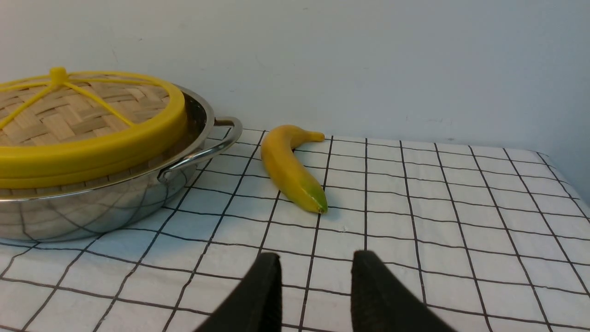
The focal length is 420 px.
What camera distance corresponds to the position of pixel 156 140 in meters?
0.374

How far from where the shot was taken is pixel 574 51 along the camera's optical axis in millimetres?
511

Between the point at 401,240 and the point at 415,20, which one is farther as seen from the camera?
the point at 415,20

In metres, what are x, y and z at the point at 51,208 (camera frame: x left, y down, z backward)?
(0.194, 0.027, -0.323)

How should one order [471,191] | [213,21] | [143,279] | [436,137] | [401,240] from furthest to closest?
[436,137] → [213,21] → [471,191] → [401,240] → [143,279]

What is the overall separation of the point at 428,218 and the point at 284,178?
0.509 feet

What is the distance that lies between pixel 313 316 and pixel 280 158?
0.637 ft

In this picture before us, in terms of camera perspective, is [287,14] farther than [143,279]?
Yes

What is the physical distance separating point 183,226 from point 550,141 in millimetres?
495

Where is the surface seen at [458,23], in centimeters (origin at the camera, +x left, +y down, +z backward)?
(-18.6, -18.1, -50.7)

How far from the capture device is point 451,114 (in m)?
0.568

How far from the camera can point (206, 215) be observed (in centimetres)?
41.9

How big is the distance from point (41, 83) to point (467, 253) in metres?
0.433

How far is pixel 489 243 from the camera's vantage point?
1.322 feet

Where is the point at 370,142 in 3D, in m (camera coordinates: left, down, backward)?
(-0.092, -0.043, -0.579)

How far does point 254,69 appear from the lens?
55.8 cm

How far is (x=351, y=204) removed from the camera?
1.468 ft

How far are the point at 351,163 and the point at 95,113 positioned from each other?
290 mm

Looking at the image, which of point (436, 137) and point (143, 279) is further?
point (436, 137)

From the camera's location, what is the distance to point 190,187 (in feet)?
1.515

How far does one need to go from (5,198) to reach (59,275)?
0.074m

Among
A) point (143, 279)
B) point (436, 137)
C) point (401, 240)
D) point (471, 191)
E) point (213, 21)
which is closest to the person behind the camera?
point (143, 279)

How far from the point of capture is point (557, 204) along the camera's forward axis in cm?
46.8
